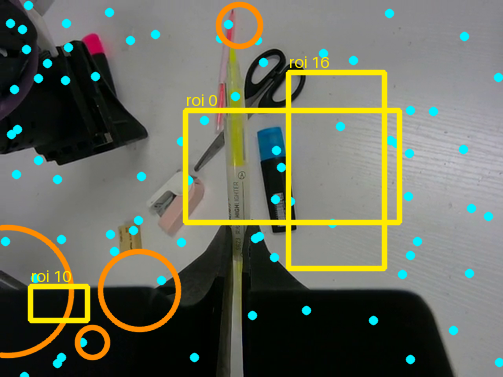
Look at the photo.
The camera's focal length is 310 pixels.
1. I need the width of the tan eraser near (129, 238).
~2.5 cm
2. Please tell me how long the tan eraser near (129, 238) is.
~3.5 cm
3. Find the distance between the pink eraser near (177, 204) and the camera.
~32.1 cm
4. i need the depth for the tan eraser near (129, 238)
~34.9 cm
